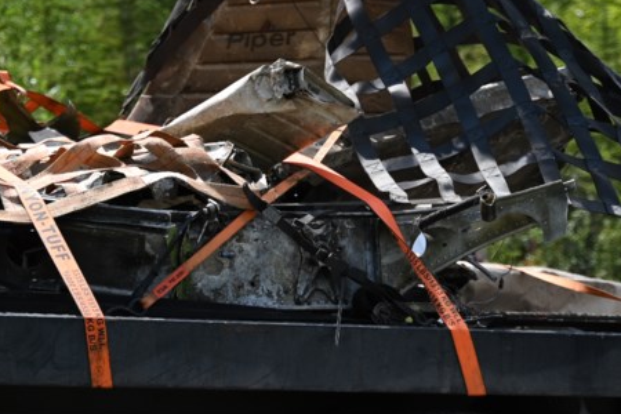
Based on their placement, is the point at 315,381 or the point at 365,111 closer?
the point at 315,381

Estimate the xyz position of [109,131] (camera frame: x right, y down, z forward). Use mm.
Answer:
(-671, -251, 5812)

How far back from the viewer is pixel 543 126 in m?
5.71

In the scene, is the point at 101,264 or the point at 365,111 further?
the point at 365,111

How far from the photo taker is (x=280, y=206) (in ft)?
16.8

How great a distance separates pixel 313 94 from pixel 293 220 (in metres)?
0.70

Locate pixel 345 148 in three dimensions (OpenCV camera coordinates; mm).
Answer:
(110, -184, 5471)

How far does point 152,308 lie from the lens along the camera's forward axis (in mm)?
4691

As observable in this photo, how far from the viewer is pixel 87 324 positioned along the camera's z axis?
4151mm

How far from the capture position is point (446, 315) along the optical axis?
4697 mm

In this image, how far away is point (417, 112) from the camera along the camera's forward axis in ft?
18.3

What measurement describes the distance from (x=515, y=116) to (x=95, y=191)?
1482mm

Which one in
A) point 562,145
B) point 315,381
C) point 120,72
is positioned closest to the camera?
point 315,381

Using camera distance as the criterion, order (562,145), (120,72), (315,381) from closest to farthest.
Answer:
(315,381) < (562,145) < (120,72)

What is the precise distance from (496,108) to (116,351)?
1.98 metres

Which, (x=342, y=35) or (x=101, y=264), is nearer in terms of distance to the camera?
(x=101, y=264)

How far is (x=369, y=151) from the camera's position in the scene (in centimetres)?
539

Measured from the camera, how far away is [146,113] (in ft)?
23.3

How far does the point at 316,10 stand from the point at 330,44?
0.97 m

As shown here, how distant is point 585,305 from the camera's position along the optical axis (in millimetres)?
6602

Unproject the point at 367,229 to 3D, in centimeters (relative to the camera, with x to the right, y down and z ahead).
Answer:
(17, 7, 518)

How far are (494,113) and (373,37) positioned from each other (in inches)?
18.6

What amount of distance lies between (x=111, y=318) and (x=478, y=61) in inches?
774
